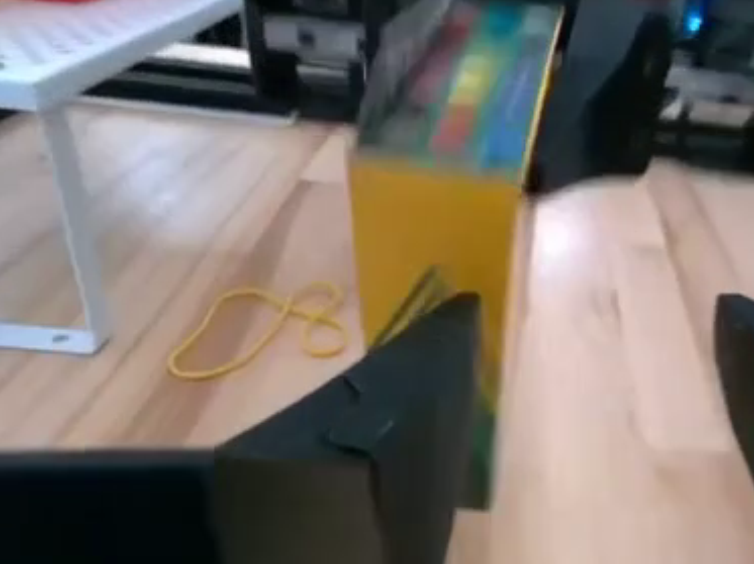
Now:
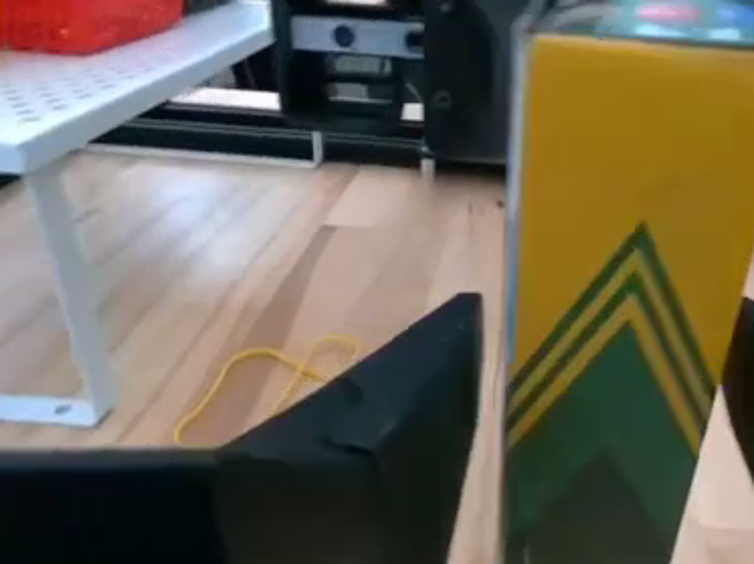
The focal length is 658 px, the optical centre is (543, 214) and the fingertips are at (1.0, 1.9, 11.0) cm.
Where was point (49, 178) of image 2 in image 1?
[59, 117]
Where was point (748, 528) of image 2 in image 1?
[694, 449]
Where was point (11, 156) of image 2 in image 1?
[25, 94]
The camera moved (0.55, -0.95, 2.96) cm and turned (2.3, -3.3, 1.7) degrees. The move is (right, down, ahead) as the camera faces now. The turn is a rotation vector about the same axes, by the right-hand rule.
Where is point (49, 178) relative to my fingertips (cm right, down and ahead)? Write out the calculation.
Match in image 1: (59, 117)
Lens distortion: small
With the camera's turn undone = (59, 117) rotated by (-2.3, 3.3, -1.7) degrees = (115, 160)
Disparity in x = 115 - 49 = 66 px
Pixels from centre = 115 - 543 = -428 px
Depth = (focal length * move right - pixels from centre * move ahead) / disparity = (658 * 0.55 - (-428) * 2.96) / 66 = (361.9 - (-1266.88)) / 66 = 1628.78 / 66 = 24.7 cm
Right of the camera: about -18.8 cm
Down from the camera: about -1.3 cm
From the fingertips = (right, down, depth) - fingertips = (-18.8, -1.3, 24.7) - (1.0, 1.9, 11.0) = (-19.8, -3.2, 13.7) cm
Would closing now pinch that exact spot? no
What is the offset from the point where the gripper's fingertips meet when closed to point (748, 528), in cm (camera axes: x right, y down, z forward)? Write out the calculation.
Match in image 1: (694, 449)
Lens distortion: small
With the camera's turn undone = (694, 449) rotated by (-2.3, 3.3, -1.7) degrees = (745, 478)
Disparity in y = 478 - 528 = -50 px
Pixels from centre = 478 - 214 = 264 px
Depth = (focal length * move down - pixels from centre * move ahead) / disparity = (658 * (-0.95) - 264 * 2.96) / (-50) = (-625.1 - 781.44) / (-50) = -1406.54 / (-50) = 28.1 cm
Right of the camera: about 8.9 cm
Down from the camera: about 13.6 cm
From the fingertips = (right, down, depth) - fingertips = (8.9, 13.6, 28.1) - (1.0, 1.9, 11.0) = (7.9, 11.7, 17.1) cm
Would closing now pinch that exact spot? no
